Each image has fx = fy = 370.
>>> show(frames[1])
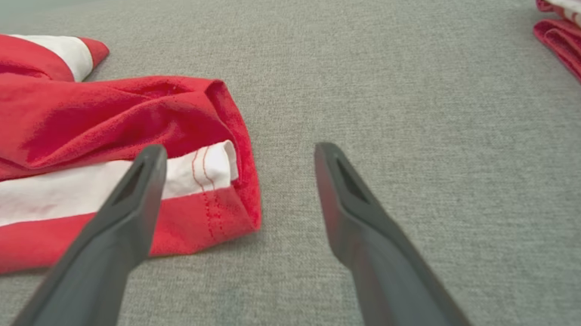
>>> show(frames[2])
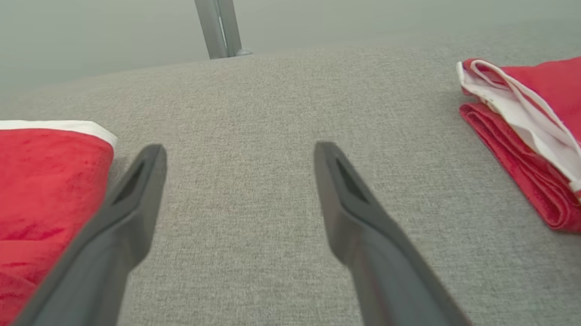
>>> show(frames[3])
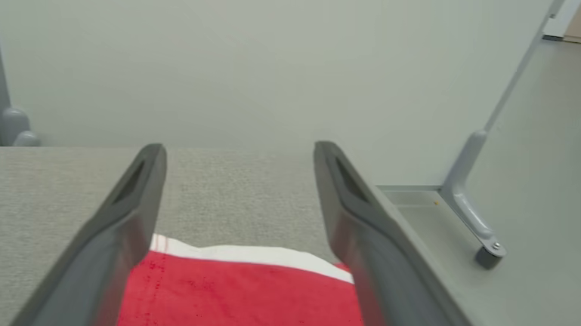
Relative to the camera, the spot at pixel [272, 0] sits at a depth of 0.52 m.
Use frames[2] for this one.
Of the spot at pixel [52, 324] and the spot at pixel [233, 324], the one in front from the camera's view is the spot at pixel [52, 324].
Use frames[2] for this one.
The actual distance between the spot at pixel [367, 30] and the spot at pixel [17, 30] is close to 0.69 m.
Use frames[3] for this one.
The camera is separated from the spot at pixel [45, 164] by 0.30 m.
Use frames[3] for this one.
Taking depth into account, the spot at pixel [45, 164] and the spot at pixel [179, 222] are 0.13 m apart.
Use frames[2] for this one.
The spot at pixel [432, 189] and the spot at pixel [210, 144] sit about 0.16 m from each other.
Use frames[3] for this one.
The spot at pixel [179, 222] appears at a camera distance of 0.29 m.
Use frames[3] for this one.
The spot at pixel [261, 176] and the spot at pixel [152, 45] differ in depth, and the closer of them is the spot at pixel [261, 176].
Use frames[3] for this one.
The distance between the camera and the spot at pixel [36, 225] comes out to 0.25 m.
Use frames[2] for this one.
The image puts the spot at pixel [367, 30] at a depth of 0.70 m.
